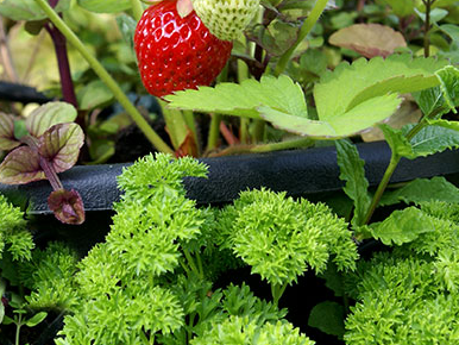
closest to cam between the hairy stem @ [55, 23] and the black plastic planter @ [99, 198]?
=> Should be the black plastic planter.
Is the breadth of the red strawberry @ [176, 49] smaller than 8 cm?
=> Yep.
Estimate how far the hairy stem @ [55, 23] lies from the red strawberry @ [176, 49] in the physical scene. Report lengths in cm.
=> Somewhere around 5 cm.
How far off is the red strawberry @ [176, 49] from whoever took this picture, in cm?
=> 30 cm.
